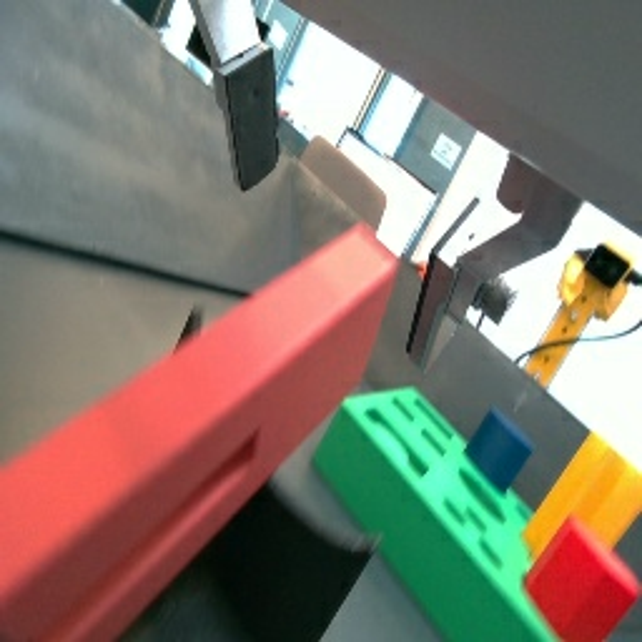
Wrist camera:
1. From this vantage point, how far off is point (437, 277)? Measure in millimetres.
97 mm
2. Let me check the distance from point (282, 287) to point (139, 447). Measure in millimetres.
64 mm
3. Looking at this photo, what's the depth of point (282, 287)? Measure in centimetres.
14.2 cm
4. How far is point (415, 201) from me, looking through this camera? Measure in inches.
101.6 in
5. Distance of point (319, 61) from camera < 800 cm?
Yes
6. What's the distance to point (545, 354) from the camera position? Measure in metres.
0.561 m
